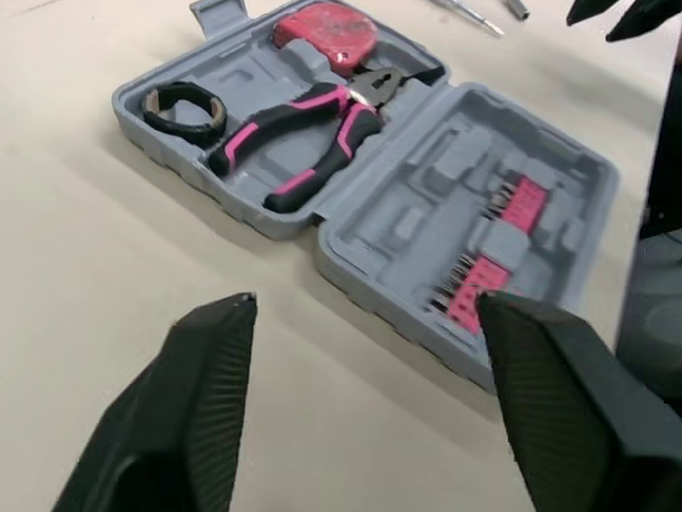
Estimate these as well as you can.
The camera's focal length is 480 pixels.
Of the spot at column 87, row 315 and the spot at column 530, row 95, the camera is closer to the spot at column 87, row 315.
Looking at the spot at column 563, row 215 and the spot at column 328, row 424, what sits nearer the lens is the spot at column 328, row 424.
The spot at column 616, row 272 has a depth from the camera of 0.284 meters.
Comparing the spot at column 421, row 16 with the spot at column 368, row 35, the nearer to the camera is the spot at column 368, row 35.
Going straight from the spot at column 328, row 424 to the spot at column 530, row 95 covers 0.316 meters.
